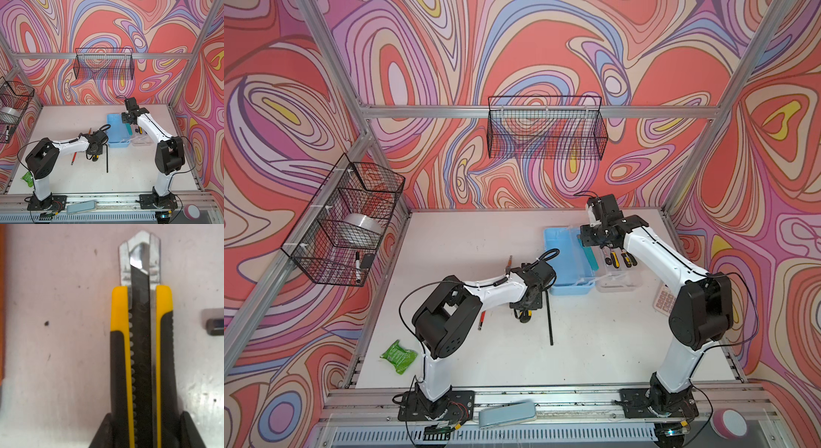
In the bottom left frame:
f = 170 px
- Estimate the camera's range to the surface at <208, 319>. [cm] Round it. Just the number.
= 8
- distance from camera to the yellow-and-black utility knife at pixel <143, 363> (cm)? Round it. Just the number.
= 8
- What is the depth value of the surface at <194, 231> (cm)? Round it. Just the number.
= 7
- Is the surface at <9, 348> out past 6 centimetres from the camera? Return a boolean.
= True
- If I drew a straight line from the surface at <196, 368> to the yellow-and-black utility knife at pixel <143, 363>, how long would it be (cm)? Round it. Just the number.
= 3
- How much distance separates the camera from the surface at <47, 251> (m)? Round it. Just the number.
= 0.09
